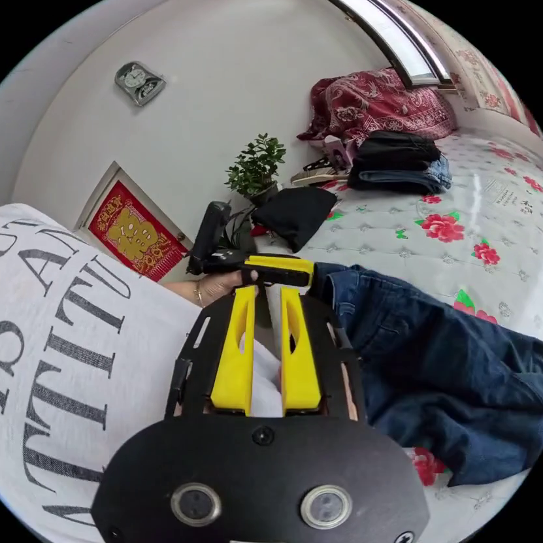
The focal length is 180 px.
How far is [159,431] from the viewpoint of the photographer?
0.035 metres

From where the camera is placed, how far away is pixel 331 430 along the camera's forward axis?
0.040 m

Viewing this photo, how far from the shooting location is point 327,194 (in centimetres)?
85.3

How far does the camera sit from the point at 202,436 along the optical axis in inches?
1.43

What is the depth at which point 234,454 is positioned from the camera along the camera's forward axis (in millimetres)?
33

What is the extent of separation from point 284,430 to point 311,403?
1.7 cm

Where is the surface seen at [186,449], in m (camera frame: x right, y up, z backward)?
(-0.023, -0.050, -0.032)

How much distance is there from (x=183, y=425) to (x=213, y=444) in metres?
0.012

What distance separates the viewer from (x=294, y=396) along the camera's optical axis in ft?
0.182

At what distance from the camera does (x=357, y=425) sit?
4.1 centimetres

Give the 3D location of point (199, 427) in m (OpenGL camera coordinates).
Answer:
(-0.021, -0.046, -0.039)

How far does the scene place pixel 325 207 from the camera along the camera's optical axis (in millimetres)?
839

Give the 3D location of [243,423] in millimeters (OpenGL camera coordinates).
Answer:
(-8, -44, -42)

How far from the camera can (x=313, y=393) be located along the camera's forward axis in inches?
2.22
